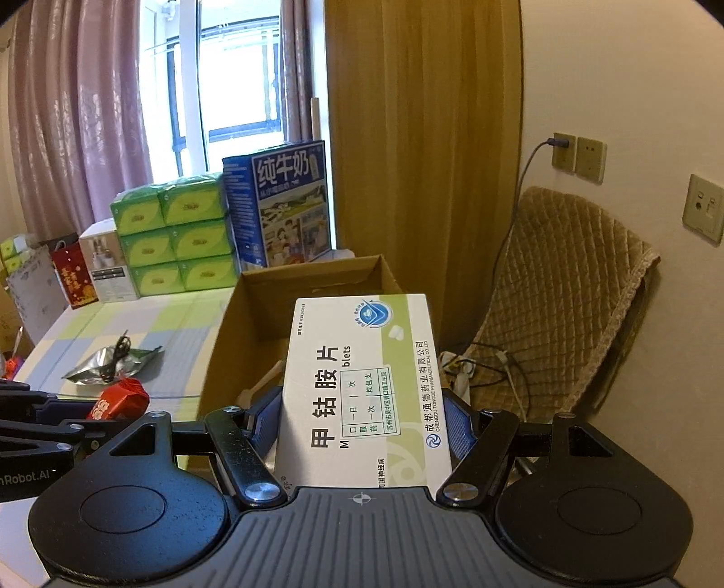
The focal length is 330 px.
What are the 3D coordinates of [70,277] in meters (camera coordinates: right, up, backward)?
(-0.726, 0.087, -0.617)

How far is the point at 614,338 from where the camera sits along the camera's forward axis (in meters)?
0.476

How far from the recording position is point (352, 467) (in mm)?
111

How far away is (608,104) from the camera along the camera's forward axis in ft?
1.408

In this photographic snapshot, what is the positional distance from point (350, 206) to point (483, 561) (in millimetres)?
813

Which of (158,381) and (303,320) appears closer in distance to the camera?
(303,320)

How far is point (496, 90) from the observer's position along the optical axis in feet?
2.206

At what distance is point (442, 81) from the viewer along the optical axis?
2.141 feet

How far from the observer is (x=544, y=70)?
571 mm

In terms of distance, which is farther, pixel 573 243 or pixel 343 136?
pixel 343 136

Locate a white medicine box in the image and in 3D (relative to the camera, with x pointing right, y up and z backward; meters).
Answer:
[362, 385], at (0.001, -0.029, -0.132)

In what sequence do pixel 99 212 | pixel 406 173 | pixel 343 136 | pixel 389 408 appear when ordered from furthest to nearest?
pixel 99 212
pixel 406 173
pixel 343 136
pixel 389 408

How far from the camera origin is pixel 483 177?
80.2 centimetres

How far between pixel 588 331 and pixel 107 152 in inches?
79.27

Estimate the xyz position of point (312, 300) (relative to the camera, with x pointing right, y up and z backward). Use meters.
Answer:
(-0.023, 0.006, -0.164)

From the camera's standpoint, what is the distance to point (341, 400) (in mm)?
128

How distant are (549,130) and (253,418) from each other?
2.846 feet

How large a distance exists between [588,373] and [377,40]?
83.1 centimetres
